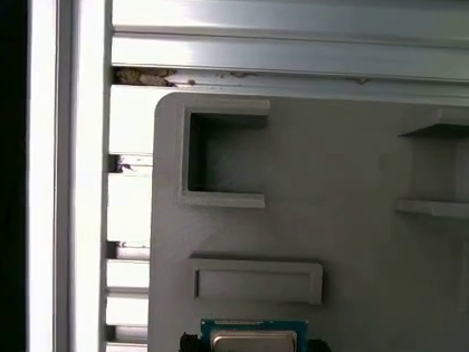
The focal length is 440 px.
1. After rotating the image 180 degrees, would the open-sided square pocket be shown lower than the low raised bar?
Yes
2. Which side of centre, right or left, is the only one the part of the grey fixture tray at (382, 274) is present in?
Right
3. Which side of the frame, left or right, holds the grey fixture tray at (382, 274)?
Right
